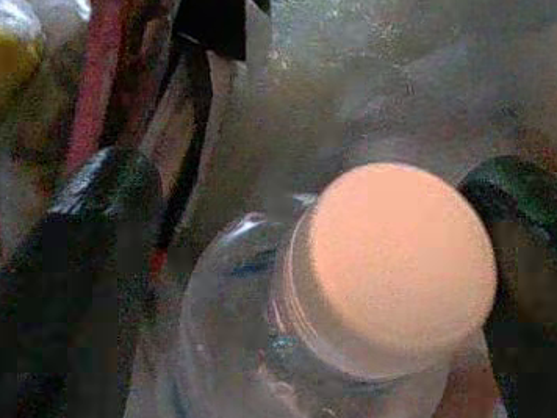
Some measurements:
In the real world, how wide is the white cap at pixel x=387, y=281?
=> 25 mm
